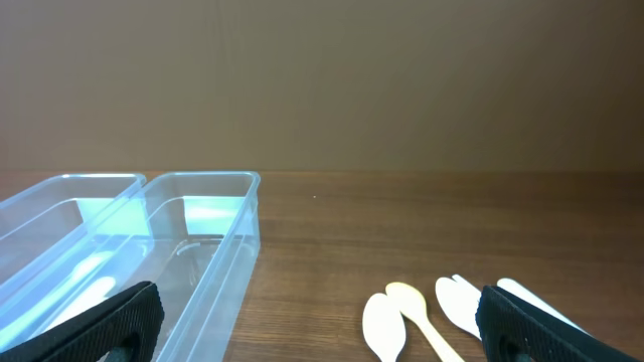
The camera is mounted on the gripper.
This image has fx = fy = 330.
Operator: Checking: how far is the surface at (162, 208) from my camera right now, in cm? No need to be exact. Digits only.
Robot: 40
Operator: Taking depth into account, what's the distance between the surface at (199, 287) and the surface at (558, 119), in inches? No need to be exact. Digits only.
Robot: 24
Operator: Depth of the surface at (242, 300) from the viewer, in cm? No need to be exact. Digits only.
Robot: 33
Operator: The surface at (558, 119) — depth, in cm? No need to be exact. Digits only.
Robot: 54
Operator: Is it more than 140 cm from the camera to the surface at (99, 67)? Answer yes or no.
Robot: No.
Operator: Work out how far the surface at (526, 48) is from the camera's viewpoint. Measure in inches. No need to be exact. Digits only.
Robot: 20
